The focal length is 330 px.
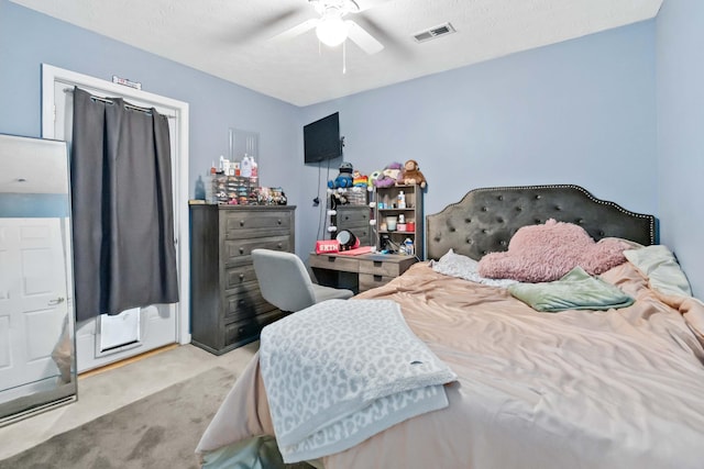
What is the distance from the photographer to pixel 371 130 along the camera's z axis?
3537mm

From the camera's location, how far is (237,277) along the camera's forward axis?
112 inches

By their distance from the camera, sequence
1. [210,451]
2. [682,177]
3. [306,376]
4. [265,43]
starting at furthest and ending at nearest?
[265,43] > [682,177] > [210,451] > [306,376]

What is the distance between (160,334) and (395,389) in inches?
109

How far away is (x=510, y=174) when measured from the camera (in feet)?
9.14

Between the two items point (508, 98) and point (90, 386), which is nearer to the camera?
point (90, 386)

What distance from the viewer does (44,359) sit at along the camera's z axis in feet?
6.86

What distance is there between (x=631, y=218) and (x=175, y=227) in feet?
11.8

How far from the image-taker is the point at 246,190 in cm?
312

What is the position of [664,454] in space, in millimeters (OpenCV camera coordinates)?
(604, 425, 636)

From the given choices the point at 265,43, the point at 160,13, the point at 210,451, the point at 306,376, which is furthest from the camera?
the point at 265,43

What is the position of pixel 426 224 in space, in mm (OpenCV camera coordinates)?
(716, -95, 3176)

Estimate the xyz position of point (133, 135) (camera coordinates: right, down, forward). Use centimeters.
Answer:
(-172, -78, 259)

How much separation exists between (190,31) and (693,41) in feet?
9.84

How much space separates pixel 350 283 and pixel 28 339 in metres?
2.62

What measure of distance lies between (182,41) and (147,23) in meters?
0.27

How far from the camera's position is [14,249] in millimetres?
2010

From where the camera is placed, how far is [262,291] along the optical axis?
256cm

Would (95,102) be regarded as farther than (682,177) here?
Yes

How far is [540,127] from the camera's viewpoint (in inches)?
104

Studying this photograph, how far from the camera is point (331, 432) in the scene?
97 centimetres

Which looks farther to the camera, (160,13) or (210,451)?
(160,13)

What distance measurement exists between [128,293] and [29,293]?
590 mm
